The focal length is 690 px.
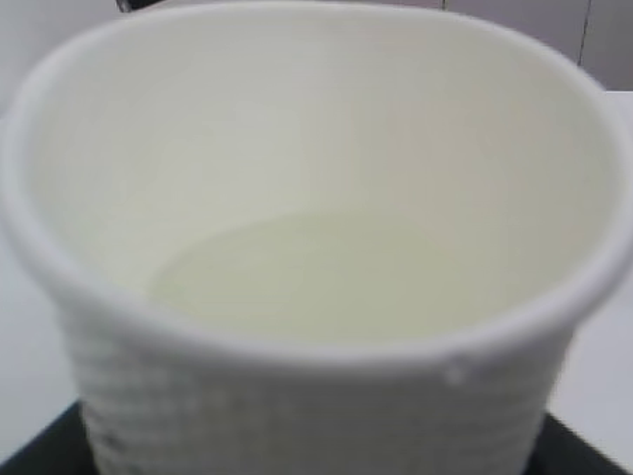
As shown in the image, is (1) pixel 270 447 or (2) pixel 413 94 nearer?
(1) pixel 270 447

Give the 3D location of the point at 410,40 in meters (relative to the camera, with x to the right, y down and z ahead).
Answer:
(0.016, -0.033, 0.117)

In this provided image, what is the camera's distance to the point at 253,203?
13.1cm

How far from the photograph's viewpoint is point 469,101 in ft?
0.371

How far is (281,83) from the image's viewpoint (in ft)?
0.400

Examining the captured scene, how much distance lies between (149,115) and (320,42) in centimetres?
3.2

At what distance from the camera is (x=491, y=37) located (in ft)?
0.353

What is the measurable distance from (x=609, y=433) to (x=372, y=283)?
21.5 centimetres

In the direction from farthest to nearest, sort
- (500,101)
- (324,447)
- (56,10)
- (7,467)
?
(56,10), (500,101), (7,467), (324,447)

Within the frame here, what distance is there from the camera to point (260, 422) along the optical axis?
0.063 meters

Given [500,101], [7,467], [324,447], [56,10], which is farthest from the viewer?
[56,10]

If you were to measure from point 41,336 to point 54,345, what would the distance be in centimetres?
1.2

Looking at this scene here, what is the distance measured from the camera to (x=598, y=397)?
0.319 meters

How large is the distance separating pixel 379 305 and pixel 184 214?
42 millimetres

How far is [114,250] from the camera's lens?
4.43 inches

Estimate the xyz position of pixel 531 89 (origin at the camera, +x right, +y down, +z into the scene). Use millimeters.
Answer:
(32, -22, 103)

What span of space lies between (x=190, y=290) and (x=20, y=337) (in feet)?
0.931

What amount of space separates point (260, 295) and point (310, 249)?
1.3cm

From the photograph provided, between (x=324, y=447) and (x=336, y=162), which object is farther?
(x=336, y=162)

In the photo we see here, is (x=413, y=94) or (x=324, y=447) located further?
(x=413, y=94)

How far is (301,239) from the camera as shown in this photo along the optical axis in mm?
135

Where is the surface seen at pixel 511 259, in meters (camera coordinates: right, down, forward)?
(0.031, 0.003, 0.110)

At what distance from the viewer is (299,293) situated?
5.38 inches
